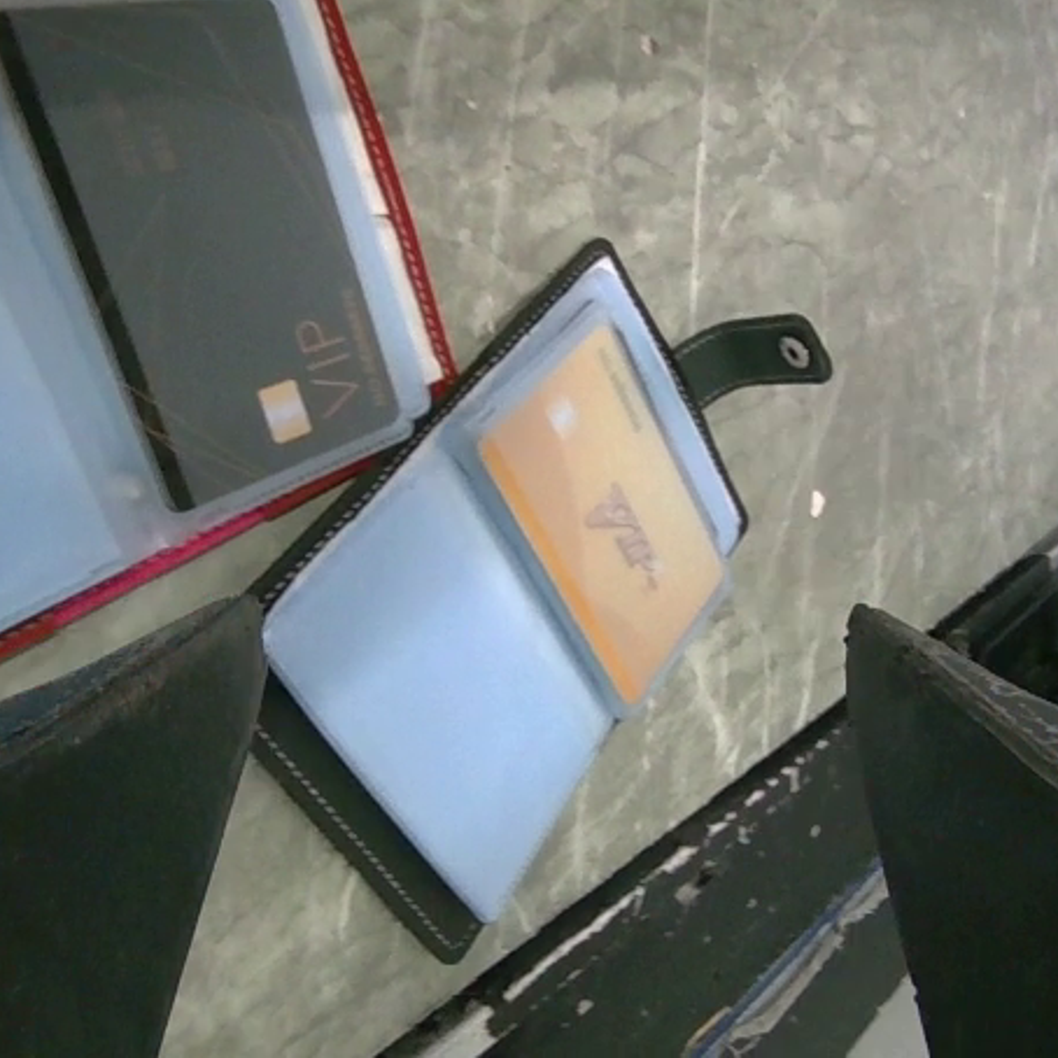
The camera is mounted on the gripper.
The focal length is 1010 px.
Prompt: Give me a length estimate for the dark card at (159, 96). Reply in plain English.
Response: Around 0.086 meters long.

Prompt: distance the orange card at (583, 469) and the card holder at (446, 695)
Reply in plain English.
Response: Roughly 0.065 meters in a straight line.

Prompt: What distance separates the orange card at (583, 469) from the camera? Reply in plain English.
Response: Estimated at 0.250 meters.

